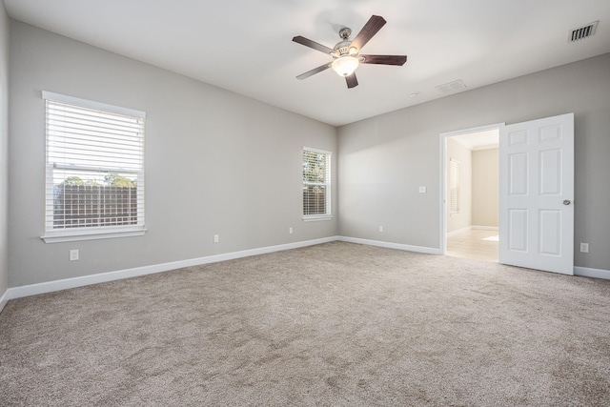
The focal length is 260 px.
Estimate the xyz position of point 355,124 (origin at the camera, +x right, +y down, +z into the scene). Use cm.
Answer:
(119, -184, 606)

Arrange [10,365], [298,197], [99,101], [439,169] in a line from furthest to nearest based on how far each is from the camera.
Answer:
1. [298,197]
2. [439,169]
3. [99,101]
4. [10,365]

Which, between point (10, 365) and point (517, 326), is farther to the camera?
point (517, 326)

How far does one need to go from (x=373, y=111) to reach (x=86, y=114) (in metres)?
4.67

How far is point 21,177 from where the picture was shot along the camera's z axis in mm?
2713

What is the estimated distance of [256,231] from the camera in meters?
4.81

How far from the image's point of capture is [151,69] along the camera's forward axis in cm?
358

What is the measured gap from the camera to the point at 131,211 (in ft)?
11.3

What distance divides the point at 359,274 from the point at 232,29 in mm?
3300

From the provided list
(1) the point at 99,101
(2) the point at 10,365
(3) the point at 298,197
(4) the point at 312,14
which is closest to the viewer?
(2) the point at 10,365

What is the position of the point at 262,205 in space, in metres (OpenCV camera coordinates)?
(-0.80, 0.04, 4.91)

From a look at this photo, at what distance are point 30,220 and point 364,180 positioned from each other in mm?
5332

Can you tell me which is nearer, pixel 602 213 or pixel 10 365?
pixel 10 365

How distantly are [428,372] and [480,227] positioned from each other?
8.43 meters

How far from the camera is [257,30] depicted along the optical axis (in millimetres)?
2824

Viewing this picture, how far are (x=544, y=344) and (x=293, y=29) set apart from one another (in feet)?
11.5

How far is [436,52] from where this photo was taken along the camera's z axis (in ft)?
10.6

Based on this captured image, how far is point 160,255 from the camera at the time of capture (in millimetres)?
3646

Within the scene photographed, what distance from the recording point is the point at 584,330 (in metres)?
2.01

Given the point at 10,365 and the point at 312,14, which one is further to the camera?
the point at 312,14

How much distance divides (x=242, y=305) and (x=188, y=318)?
0.49 m

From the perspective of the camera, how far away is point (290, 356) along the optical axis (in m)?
1.68

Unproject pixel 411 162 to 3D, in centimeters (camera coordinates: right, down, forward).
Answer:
(209, -80, 512)
